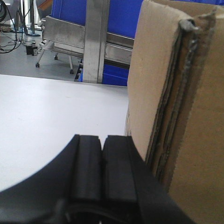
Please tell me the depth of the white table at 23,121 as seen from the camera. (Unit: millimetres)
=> 504 mm
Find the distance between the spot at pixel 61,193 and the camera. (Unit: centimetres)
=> 6.6 cm
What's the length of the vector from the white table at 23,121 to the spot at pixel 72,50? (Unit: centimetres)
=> 34.4 cm
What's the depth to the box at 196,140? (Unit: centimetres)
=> 11.7 cm
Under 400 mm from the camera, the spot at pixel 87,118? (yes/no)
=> No
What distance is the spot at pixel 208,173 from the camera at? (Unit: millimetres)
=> 126 mm
